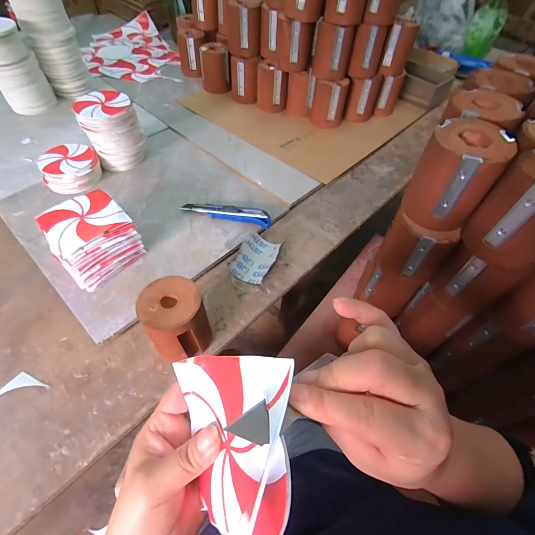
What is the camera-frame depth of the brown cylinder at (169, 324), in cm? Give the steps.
Edges: (159, 278), (185, 359)
True span parallel to the image plane ≈ 11.2 cm
Span in pixels = √((185 - 159)² + (359 - 278)²) = 85 px
Focal length ≈ 310 px
Distance from the camera = focal length · true span / span in pixels = 310 · 11.2 / 85 = 40.8 cm
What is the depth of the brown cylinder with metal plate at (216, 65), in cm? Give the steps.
Edges: (213, 41), (217, 94)
True span parallel to the image plane ≈ 14.3 cm
Span in pixels = √((217 - 213)² + (94 - 41)²) = 53 px
Distance from the camera = focal length · true span / span in pixels = 310 · 14.3 / 53 = 83.6 cm
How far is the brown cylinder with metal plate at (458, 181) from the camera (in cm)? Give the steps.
Edges: (490, 123), (415, 223)
True span parallel to the image plane ≈ 14.4 cm
Span in pixels = √((490 - 415)² + (223 - 123)²) = 125 px
Distance from the camera = focal length · true span / span in pixels = 310 · 14.4 / 125 = 35.7 cm
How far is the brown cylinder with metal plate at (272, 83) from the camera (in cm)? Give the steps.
Edges: (266, 61), (265, 111)
True span parallel to the image plane ≈ 13.0 cm
Span in pixels = √((266 - 265)² + (111 - 61)²) = 50 px
Distance from the camera = focal length · true span / span in pixels = 310 · 13.0 / 50 = 80.6 cm
